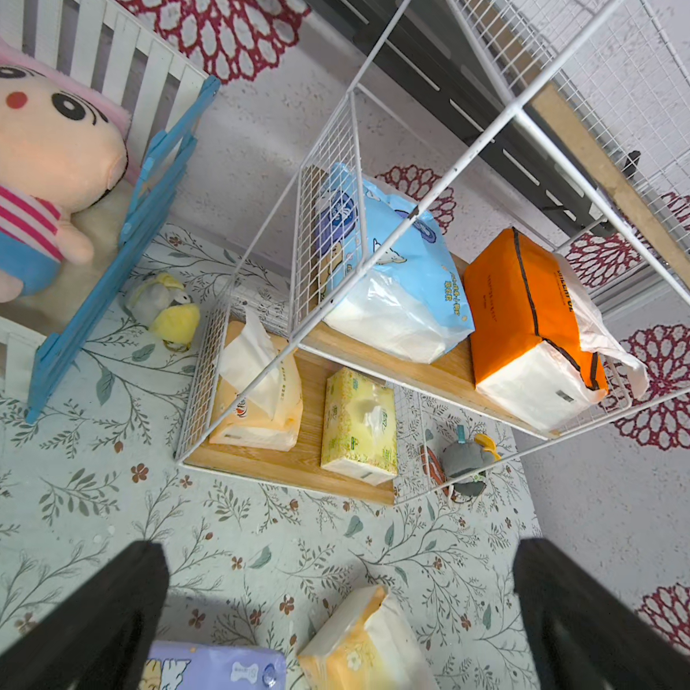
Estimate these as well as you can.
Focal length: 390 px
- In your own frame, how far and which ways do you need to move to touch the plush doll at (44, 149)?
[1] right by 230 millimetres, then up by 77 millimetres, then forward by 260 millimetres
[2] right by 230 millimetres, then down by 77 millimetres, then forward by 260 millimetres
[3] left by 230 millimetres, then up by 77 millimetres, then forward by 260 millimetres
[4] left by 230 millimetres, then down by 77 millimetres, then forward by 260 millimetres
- [3] left by 230 millimetres, then up by 77 millimetres, then forward by 260 millimetres
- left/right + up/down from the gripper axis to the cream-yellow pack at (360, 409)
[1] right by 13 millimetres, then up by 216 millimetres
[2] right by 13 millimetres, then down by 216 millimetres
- [2] right by 13 millimetres, then down by 216 millimetres
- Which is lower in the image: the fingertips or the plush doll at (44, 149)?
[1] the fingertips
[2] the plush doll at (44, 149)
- [1] the fingertips
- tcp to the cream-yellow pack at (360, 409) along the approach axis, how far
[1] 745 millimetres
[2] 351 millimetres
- [2] 351 millimetres
